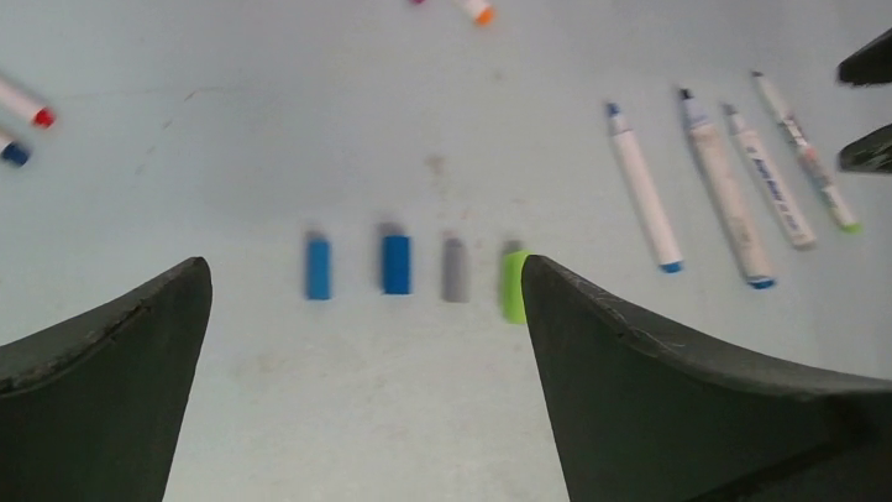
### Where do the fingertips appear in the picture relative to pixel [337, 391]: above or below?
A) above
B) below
A)

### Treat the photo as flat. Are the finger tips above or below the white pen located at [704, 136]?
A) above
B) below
B)

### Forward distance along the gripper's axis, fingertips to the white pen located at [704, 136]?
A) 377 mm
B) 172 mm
B)

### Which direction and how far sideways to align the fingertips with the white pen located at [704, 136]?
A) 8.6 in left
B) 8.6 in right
B)

